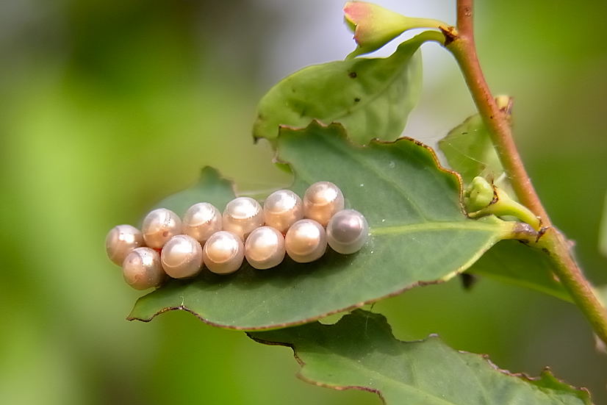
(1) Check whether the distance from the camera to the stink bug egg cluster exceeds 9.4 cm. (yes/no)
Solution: No
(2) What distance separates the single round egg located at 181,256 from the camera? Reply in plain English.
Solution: It's roughly 4.4 cm from the lens.
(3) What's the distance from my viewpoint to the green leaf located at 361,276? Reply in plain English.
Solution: Roughly 4.2 cm from the viewpoint.
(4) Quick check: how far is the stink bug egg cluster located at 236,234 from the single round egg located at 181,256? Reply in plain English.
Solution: It's about 0.3 cm.
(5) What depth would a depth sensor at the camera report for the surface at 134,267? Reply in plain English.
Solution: 4.4 cm or so.
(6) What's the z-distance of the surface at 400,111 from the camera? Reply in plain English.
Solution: 4.8 cm from the camera.
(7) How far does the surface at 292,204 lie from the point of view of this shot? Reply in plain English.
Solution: Approximately 4.5 cm.
